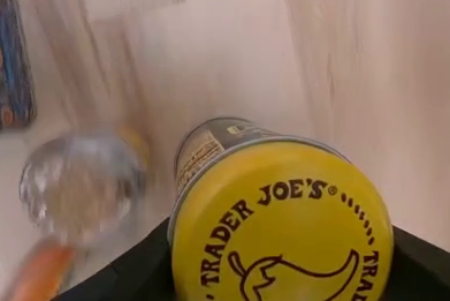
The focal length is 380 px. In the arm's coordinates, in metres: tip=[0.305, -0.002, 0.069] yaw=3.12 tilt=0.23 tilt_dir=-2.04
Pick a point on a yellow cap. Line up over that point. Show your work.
Yellow cap: at (282, 236)
Going straight down, the gripper lands at: (276, 233)
Error right in the picture ~ -0.005 m
Error up in the picture ~ 0.011 m
Picture right, in the arm's axes = (cos(yaw), sin(yaw)) = (cos(3.12), sin(3.12)) = (-1.000, 0.022)
Picture up, in the arm's axes = (-sin(yaw), cos(yaw)) = (-0.022, -1.000)
Move = error right * picture right + error up * picture up = -0.005 * (-1.000, 0.022) + 0.011 * (-0.022, -1.000) = (0.005, -0.011) m
Target = tip + move = (0.305, -0.002) + (0.005, -0.011) = (0.310, -0.013) m
Distance to move = sqrt(0.005**2 + (-0.011)**2) = 0.012 m
Lined up to begin with (within 0.02 m)? 0.012 < 0.02, so yes
